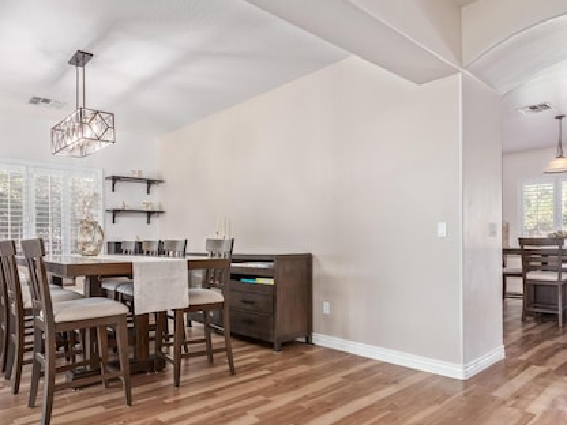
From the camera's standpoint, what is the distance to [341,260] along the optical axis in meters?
3.88

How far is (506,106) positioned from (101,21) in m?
4.70

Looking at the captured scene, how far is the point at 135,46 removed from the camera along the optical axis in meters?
3.50

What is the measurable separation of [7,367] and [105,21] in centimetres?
268

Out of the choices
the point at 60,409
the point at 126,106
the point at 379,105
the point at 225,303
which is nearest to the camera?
the point at 60,409

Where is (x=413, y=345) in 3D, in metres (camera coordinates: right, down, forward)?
(1.05, 1.09, 3.32)

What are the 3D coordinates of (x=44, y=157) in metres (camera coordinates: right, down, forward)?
(-3.18, -0.72, 5.41)

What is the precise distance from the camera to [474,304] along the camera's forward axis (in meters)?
3.22

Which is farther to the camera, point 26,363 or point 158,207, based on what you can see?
point 158,207

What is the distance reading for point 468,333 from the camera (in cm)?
311

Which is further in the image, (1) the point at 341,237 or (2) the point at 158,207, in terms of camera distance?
(2) the point at 158,207

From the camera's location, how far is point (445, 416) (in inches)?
92.8

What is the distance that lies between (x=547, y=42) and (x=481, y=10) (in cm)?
51

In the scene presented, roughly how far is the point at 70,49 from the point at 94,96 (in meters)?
1.19

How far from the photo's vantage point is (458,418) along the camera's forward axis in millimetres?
2325

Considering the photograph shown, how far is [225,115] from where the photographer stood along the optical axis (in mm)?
5309

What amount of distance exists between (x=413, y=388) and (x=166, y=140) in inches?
200

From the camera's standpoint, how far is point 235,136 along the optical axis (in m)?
5.17

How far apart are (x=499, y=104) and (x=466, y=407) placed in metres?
2.60

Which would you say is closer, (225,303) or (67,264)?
(67,264)

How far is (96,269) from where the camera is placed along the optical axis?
2.36 meters

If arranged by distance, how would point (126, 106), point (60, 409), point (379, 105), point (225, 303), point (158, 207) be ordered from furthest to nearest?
point (158, 207) > point (126, 106) > point (379, 105) > point (225, 303) > point (60, 409)

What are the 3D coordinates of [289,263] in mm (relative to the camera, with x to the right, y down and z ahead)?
(55, 495, 3900)
